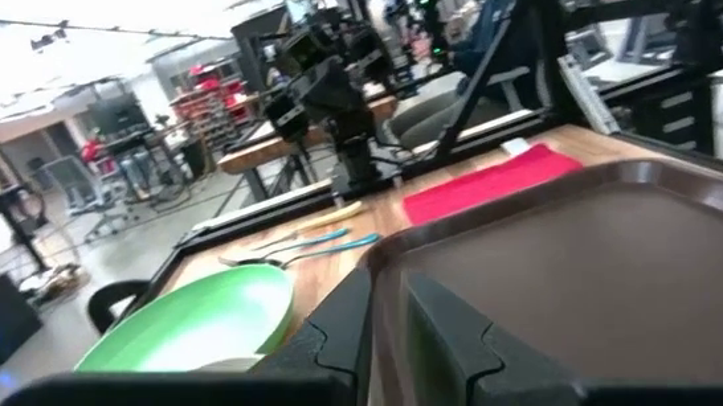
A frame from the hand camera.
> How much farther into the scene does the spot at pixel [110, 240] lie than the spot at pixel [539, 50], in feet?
13 ft
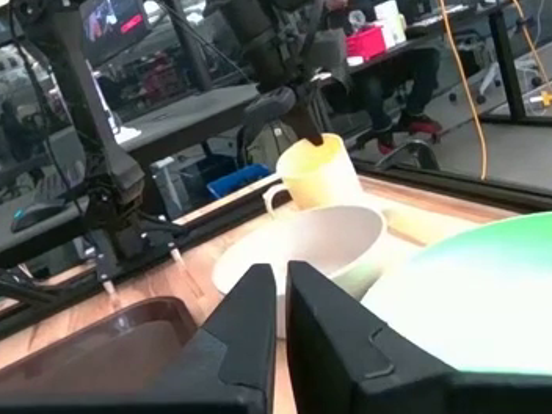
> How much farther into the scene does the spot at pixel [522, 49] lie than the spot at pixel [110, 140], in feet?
10 ft
